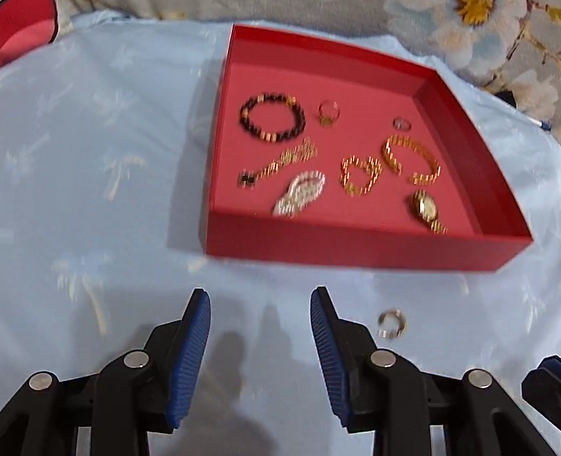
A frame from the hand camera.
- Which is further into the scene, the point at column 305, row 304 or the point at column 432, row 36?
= point at column 432, row 36
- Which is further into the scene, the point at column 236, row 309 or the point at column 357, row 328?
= point at column 236, row 309
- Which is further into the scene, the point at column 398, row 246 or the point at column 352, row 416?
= point at column 398, row 246
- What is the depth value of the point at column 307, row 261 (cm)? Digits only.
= 19.9
